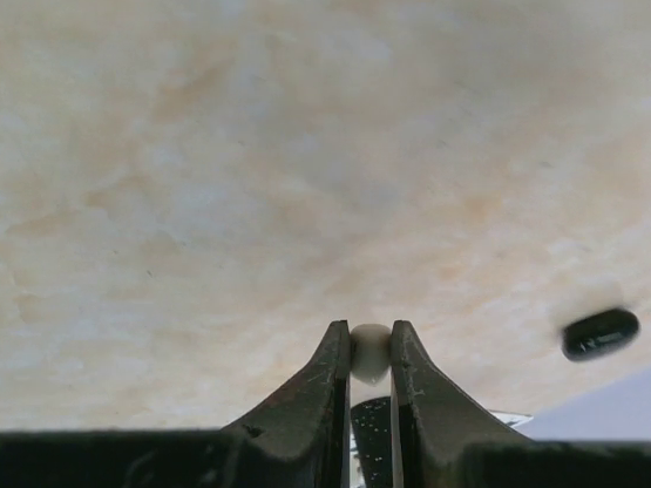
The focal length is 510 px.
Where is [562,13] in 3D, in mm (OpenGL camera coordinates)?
(58, 57, -119)

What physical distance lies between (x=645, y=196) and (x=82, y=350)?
0.242m

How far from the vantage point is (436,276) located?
22.5cm

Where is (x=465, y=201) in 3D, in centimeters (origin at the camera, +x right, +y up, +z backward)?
(5.1, 1.5, -17.9)

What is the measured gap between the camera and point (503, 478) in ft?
0.099

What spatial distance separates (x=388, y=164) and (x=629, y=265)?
19.4 centimetres

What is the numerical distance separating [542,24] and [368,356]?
95mm

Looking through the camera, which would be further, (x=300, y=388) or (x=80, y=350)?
(x=80, y=350)

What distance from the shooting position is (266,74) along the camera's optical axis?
0.119 metres

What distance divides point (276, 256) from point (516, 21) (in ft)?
0.353

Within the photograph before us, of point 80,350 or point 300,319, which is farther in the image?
point 300,319

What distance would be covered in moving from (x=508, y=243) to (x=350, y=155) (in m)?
0.102

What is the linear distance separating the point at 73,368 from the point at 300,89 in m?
0.166

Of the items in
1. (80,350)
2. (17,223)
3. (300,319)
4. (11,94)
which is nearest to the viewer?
(11,94)

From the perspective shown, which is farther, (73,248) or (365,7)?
(73,248)

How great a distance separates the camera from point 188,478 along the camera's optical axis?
1.27 inches

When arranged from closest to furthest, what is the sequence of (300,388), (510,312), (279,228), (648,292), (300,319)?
(300,388) → (279,228) → (300,319) → (510,312) → (648,292)

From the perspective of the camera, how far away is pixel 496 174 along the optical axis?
16.9 centimetres

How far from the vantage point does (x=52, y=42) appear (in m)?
0.105

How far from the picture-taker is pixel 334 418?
7.8 cm

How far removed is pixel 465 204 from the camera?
0.181 m

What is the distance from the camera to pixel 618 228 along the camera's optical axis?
22.5cm

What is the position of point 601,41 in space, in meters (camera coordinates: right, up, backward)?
(0.074, 0.054, -0.128)
